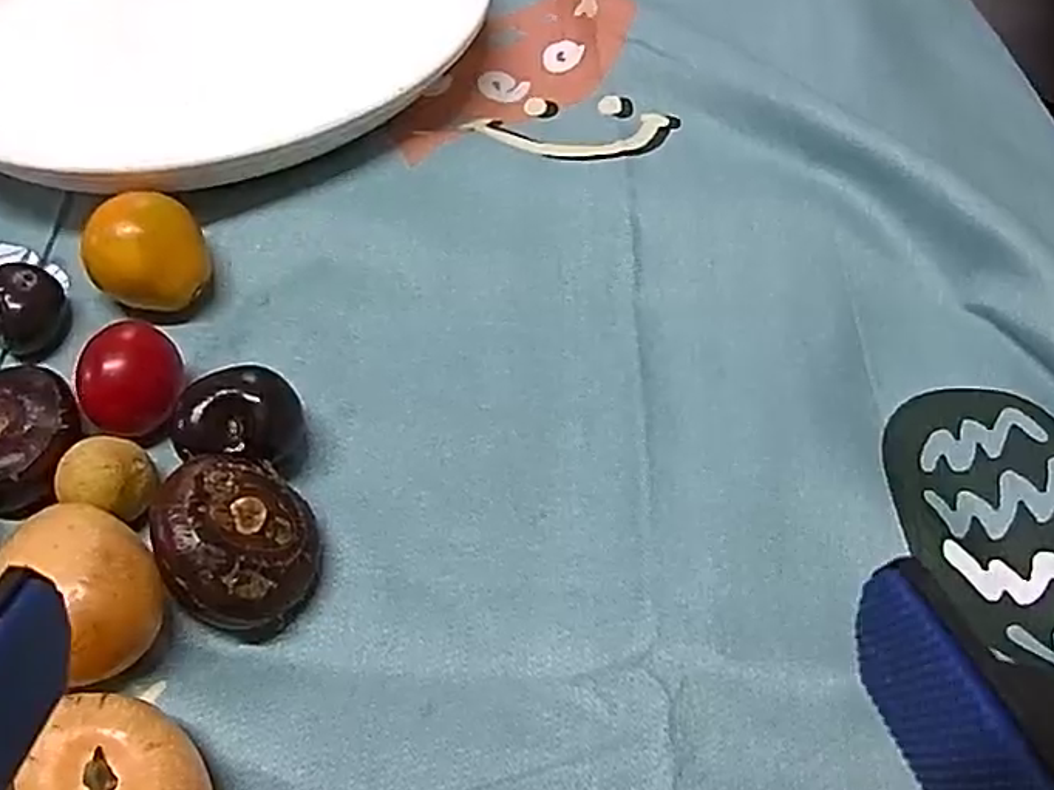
Operator: To centre the dark brown fruit at (234, 535) by extending the frame, which side should I extend, left or right?
Robot: left
Operator: Suppose a robot drags the dark brown fruit at (234, 535) a little to the right. Relative to the image, is that away from the centre or toward the centre?
Robot: toward the centre
